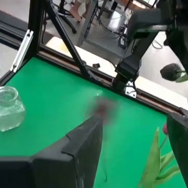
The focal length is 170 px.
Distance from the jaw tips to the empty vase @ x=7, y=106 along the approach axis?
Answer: 25.5 centimetres
